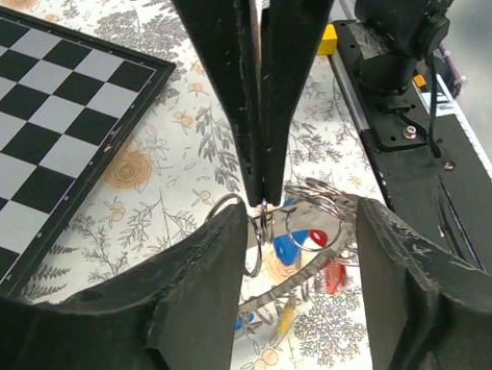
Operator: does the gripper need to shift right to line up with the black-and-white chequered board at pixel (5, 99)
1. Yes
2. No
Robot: 2
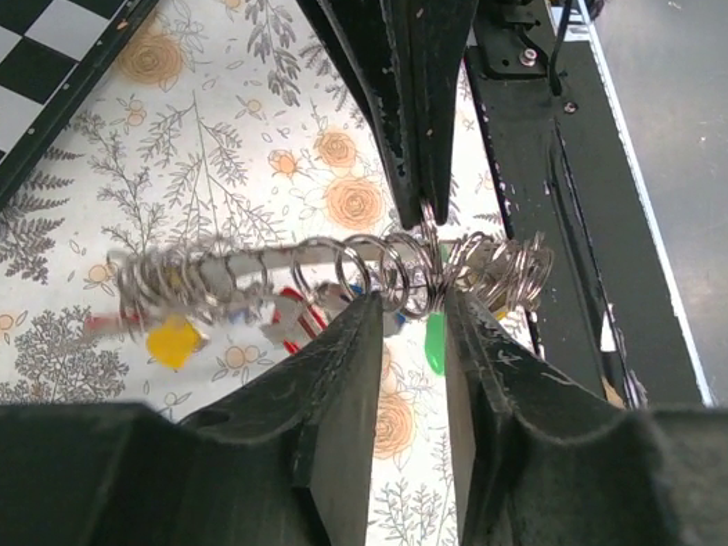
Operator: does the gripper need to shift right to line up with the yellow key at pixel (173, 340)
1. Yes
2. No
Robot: 2
